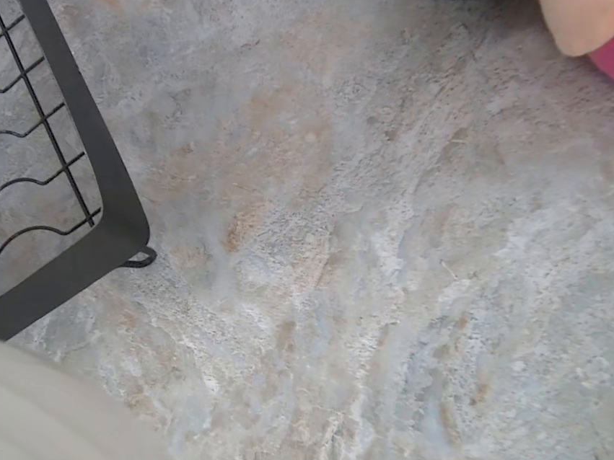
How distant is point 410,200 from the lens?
28.2 cm

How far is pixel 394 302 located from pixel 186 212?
132 millimetres

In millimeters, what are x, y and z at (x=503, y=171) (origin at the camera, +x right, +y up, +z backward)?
(99, 26, -279)

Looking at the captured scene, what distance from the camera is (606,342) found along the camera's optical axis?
25.6cm

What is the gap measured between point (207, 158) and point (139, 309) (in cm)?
9.7

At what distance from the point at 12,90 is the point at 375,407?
31.3 centimetres

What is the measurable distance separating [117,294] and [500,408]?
22.2 centimetres

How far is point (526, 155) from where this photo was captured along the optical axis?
11.03 inches

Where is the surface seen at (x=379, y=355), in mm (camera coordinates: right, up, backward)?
(36, -64, -265)

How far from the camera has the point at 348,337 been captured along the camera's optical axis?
0.883 feet

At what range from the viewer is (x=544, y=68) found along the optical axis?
0.949 ft

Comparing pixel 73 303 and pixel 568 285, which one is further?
pixel 73 303

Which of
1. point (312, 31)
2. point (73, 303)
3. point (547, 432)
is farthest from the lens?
point (312, 31)

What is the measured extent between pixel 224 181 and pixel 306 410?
13.5cm

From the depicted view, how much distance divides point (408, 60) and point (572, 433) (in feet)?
0.657

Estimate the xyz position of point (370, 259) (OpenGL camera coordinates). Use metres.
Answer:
(0.032, -0.016, -0.277)

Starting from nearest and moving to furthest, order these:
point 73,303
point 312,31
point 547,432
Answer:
point 547,432 → point 73,303 → point 312,31

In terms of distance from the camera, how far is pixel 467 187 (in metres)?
0.280

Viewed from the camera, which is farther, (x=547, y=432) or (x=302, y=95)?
(x=302, y=95)

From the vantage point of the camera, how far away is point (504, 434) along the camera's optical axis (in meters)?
0.251

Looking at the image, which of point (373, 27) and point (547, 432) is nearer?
point (547, 432)

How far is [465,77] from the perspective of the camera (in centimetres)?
29.4

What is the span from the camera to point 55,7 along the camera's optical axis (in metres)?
0.340
